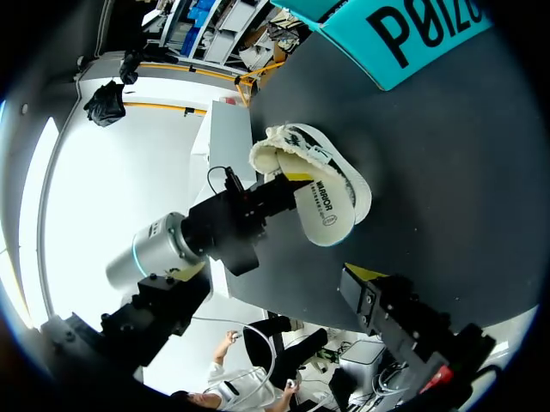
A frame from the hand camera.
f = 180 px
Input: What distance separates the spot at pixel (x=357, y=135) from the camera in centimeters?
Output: about 25.3 cm
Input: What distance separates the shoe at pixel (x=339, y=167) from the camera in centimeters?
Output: about 23.2 cm
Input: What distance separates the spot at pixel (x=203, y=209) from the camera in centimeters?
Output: about 22.6 cm
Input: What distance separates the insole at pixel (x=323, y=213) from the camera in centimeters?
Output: about 21.2 cm
